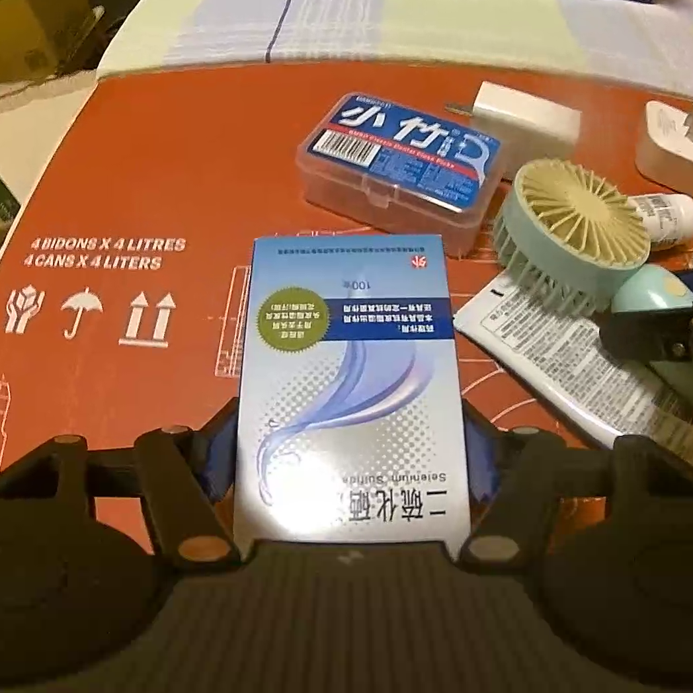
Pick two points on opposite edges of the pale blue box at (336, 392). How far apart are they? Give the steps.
Physical size ≈ 6.0 cm
Opposite edges: (239, 392), (460, 394)
Apparent size = sqrt((460 - 239)^2 + (394 - 392)^2) = 221 px
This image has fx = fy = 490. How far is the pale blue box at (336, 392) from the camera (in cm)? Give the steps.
Distance = focal length * physical size / apparent size = 490 * 6.0 / 221 = 13.3 cm
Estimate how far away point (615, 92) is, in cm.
27.9
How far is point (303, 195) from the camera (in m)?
0.233
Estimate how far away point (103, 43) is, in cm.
104.9
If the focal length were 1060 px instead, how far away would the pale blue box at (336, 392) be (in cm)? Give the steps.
Distance = focal length * physical size / apparent size = 1060 * 6.0 / 221 = 28.8 cm
